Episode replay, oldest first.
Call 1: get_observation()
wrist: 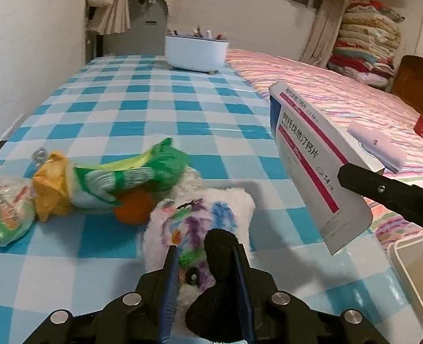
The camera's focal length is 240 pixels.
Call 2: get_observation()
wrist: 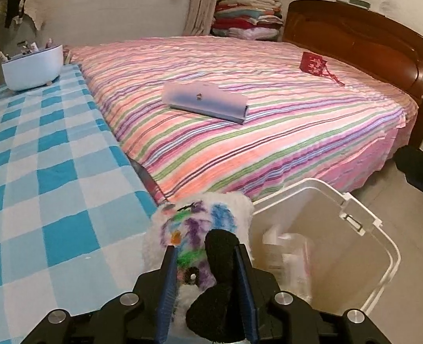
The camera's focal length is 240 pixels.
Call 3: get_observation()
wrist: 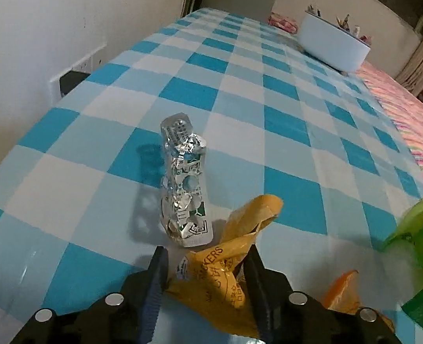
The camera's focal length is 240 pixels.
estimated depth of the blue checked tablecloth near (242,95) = 282 mm
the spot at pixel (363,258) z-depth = 161 mm
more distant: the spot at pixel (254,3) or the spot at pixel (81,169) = the spot at pixel (254,3)
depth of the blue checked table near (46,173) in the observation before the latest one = 271 mm
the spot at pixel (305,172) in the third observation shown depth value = 212 mm
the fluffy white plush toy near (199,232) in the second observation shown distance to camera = 122 mm
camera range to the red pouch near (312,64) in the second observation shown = 936 mm
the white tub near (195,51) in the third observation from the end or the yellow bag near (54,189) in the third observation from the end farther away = the white tub
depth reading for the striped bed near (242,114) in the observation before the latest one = 403 mm
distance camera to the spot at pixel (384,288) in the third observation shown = 145 mm
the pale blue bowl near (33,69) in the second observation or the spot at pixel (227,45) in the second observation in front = the pale blue bowl near (33,69) in the second observation
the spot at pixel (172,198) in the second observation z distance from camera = 302 mm
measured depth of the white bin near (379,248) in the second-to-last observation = 237 mm
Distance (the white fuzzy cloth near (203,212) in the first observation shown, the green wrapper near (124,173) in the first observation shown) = 63 mm
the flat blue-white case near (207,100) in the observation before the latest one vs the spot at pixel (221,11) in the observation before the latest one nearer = the flat blue-white case near (207,100) in the observation before the latest one
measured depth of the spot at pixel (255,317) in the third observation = 73 mm
